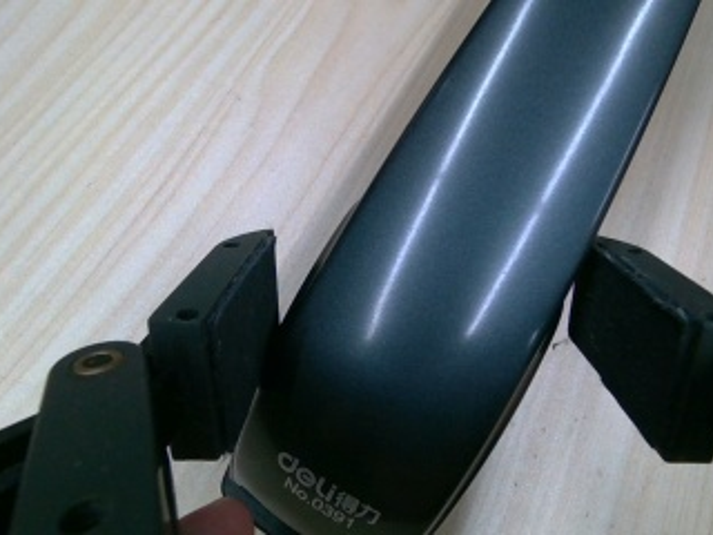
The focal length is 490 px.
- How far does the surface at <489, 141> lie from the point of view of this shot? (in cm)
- It's 8.4 centimetres away.
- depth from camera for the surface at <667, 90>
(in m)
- The depth is 0.186 metres.
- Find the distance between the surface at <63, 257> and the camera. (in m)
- Looks like 0.154 metres.
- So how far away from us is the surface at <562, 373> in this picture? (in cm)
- It's 14.2 centimetres away.
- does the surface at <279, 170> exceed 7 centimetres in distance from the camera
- Yep.
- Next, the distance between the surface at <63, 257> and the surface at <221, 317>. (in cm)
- Looks like 10.7 centimetres.
